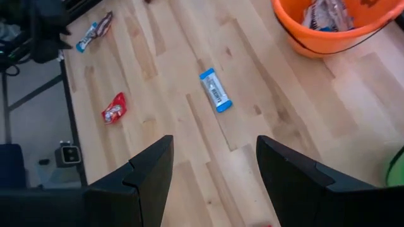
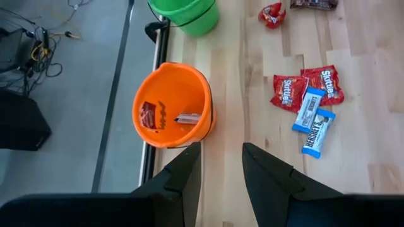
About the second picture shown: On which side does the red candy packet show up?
right

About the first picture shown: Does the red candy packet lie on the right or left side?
left

